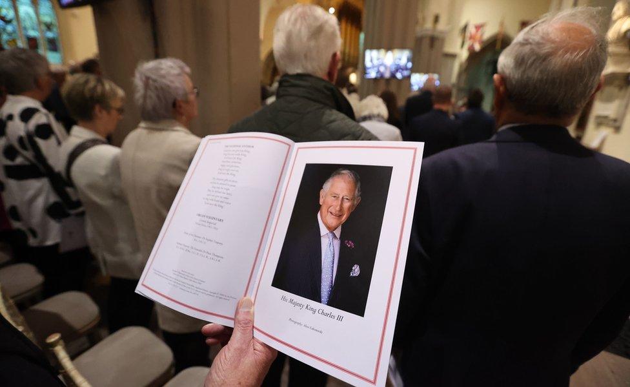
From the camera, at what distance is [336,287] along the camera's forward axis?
1.71 feet

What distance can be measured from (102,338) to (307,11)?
7.67ft

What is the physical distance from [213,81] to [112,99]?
3.69 feet

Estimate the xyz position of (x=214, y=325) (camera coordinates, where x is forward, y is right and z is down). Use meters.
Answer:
(0.71, -0.23, 0.31)

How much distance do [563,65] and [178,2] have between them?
105 inches

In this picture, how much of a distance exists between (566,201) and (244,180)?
81 cm

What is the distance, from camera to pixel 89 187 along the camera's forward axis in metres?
1.49

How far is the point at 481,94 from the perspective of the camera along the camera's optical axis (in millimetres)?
3637

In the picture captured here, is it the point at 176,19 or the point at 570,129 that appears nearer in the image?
the point at 176,19

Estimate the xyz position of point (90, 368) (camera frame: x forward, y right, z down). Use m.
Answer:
(1.14, -0.85, 0.66)

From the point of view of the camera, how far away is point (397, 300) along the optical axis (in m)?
0.47

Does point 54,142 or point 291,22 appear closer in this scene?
point 291,22

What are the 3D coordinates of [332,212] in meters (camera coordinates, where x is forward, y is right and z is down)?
(0.57, 0.03, 0.04)

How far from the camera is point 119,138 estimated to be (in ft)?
8.51

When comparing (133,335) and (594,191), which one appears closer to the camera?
(594,191)

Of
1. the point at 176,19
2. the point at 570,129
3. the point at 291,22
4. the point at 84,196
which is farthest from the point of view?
the point at 570,129

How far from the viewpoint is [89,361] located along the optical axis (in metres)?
1.17

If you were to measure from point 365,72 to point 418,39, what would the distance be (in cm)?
361

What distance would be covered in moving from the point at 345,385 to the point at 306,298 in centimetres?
152

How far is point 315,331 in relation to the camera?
1.67 feet

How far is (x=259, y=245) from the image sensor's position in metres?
0.63

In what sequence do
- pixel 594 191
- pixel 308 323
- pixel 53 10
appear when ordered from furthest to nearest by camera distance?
1. pixel 53 10
2. pixel 594 191
3. pixel 308 323

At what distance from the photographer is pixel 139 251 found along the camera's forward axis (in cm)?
160
